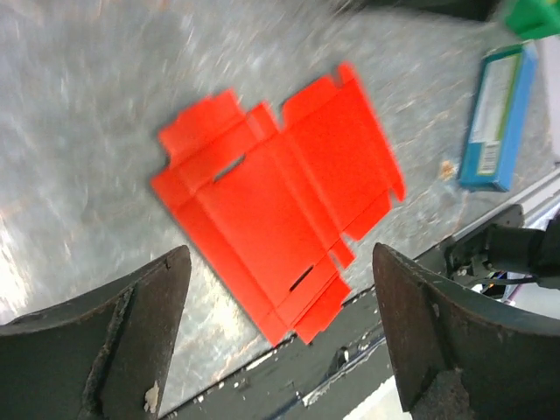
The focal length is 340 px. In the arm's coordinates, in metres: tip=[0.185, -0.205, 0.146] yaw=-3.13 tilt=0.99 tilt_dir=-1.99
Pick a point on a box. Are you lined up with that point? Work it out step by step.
Box: at (494, 131)
Going straight down, the gripper lands at: (190, 236)
Offset right in the image: about 0.380 m
Offset up in the image: about 0.116 m
Image right, in the arm's axes = (cos(yaw), sin(yaw)) = (cos(-3.13), sin(-3.13)) = (-1.000, -0.012)
Image up, in the arm's axes = (-sin(yaw), cos(yaw)) = (0.012, -1.000)
Move = offset right * image right + offset up * image up = 0.380 * (-1.000, -0.012) + 0.116 * (0.012, -1.000) = (-0.379, -0.121) m
Target = tip + move = (0.185, -0.205) + (-0.379, -0.121) = (-0.194, -0.326) m
Distance to move = sqrt((-0.379)^2 + (-0.121)^2) = 0.398 m
Lined up (within 0.02 m)? 0.398 >= 0.02, so no
